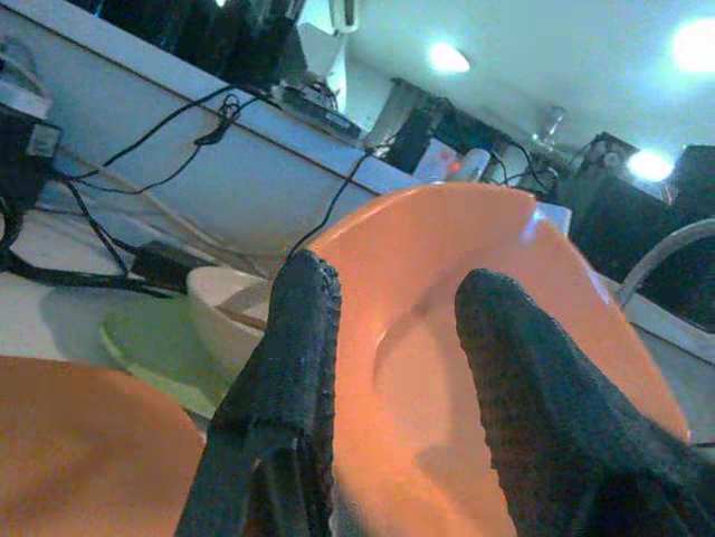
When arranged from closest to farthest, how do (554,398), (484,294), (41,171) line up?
(554,398) → (484,294) → (41,171)

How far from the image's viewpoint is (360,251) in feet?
0.615

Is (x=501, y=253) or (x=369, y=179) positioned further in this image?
(x=369, y=179)

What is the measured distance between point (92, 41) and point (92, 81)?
0.042 m

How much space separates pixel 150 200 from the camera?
0.530 metres

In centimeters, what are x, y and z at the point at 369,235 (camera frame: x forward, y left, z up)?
(18.8, -0.6, 1.7)

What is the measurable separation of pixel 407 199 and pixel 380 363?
7.9 centimetres

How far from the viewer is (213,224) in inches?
21.26

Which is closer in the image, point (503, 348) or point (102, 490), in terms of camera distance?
point (503, 348)

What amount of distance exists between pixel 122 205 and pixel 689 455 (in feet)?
1.904

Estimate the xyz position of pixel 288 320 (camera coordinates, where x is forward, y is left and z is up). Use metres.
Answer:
(0.074, 0.011, -0.007)

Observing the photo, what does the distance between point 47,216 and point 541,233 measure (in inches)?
20.32

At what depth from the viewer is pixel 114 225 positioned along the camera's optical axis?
0.525 m

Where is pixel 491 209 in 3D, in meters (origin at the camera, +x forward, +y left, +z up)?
(0.240, -0.074, 0.036)

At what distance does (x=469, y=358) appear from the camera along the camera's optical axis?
9.6cm

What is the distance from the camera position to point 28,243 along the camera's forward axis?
0.429 metres

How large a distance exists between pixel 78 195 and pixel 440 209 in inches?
17.68

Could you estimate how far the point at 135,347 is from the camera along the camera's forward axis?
0.344m

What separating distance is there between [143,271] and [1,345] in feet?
0.654

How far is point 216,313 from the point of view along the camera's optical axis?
323mm

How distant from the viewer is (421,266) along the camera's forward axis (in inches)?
9.00

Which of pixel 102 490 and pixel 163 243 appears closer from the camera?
pixel 102 490

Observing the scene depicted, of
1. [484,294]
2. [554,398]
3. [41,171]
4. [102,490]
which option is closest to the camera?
[554,398]
